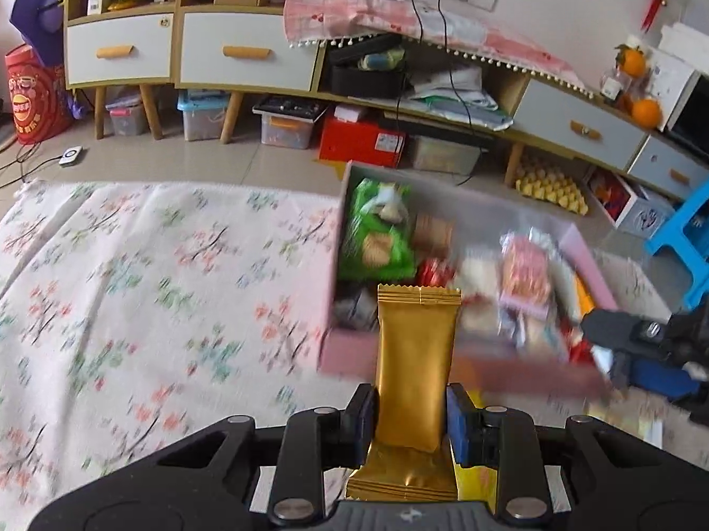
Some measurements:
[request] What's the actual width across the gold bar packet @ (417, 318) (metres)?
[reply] about 0.027 m
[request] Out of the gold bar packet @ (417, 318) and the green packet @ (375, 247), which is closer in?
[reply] the gold bar packet
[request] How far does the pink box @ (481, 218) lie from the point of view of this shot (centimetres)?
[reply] about 38.6 cm
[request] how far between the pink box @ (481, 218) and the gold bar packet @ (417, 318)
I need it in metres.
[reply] about 0.258 m
